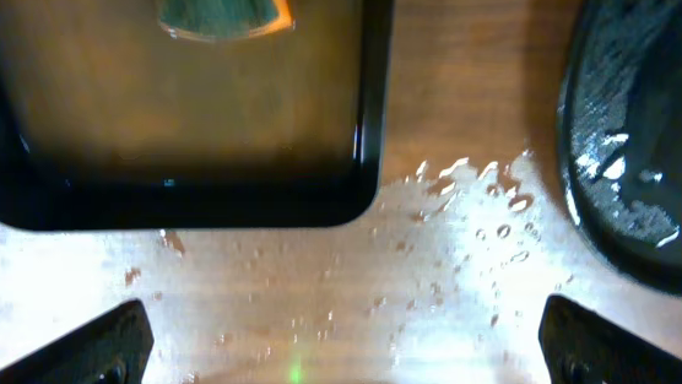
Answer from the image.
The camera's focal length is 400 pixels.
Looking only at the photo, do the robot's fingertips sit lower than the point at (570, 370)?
No.
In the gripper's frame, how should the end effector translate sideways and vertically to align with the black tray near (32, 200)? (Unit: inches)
Left: 6.2 in; down: 1.0 in.
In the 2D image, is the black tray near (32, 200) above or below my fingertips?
Above.
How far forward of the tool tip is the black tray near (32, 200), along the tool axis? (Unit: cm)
10.1 cm.
